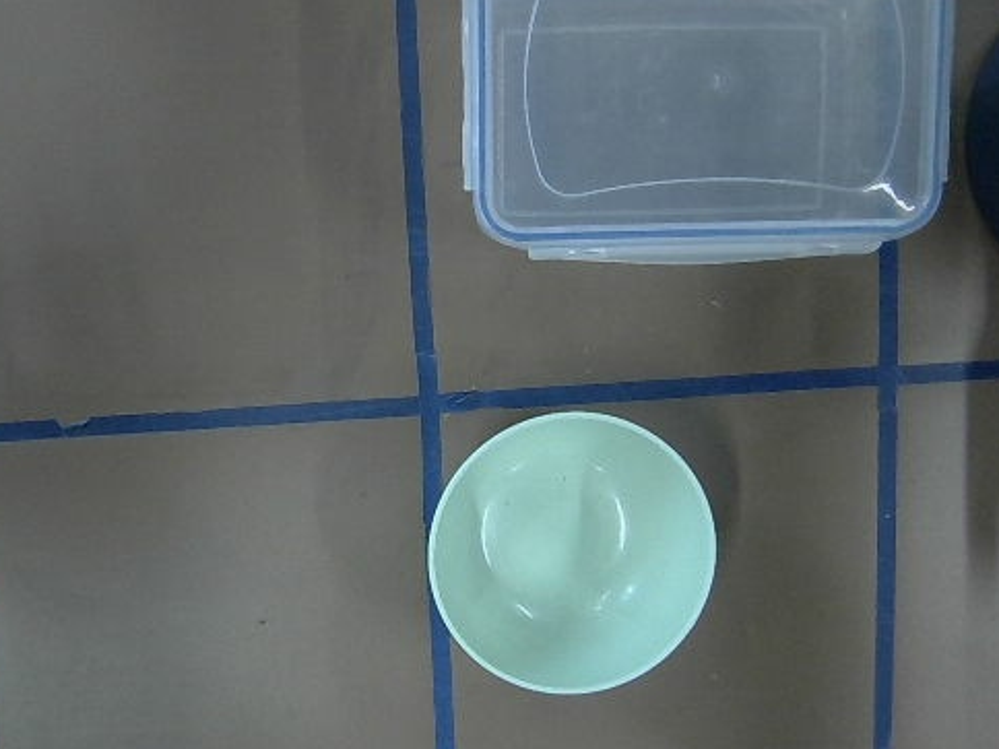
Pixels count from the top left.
- Can I get the width of the green bowl @ column 570, row 551 in millimetres?
= 132
- please estimate depth for the green bowl @ column 570, row 551
I need it in millimetres.
= 494
